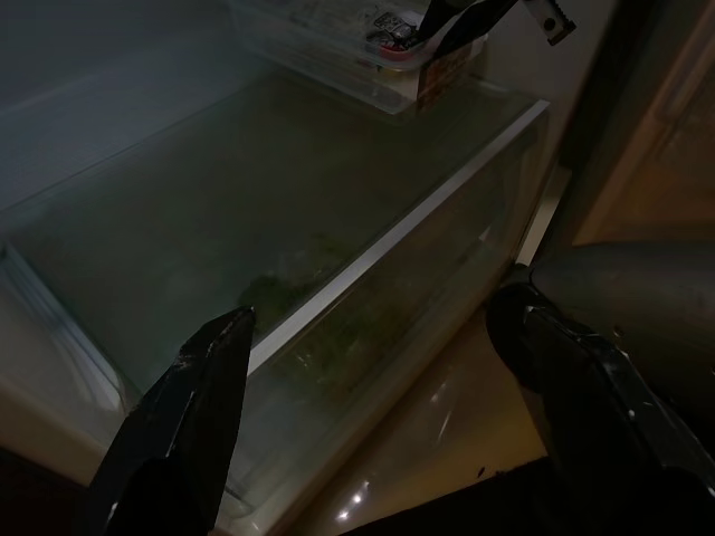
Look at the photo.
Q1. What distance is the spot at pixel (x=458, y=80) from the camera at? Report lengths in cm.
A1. About 50.0 centimetres.

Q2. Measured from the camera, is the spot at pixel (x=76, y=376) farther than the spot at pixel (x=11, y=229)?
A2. No

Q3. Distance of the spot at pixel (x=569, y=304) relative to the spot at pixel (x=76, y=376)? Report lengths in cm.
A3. Looks like 33.4 centimetres.

